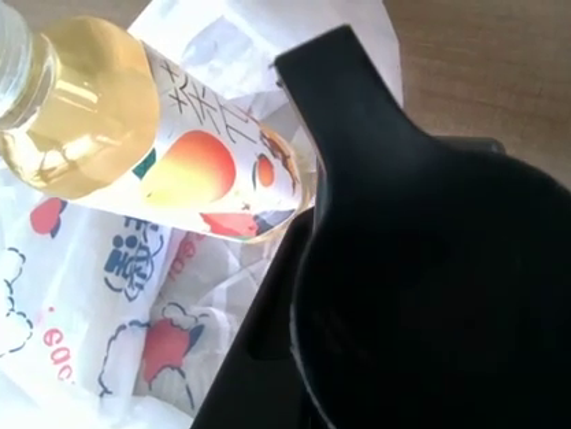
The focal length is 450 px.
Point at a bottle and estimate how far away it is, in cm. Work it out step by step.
Location: (125, 139)
Endpoints: (86, 205), (131, 35)
Span in the image = √((131 - 86)² + (205 - 35)²) = 176 px
Actual span ≈ 6.3 cm
Depth = focal length × actual span / span in the image = 450 × 6.3 / 176 = 16.1 cm
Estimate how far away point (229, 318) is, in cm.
26.5
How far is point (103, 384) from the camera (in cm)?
28.8
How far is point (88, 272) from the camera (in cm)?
30.3
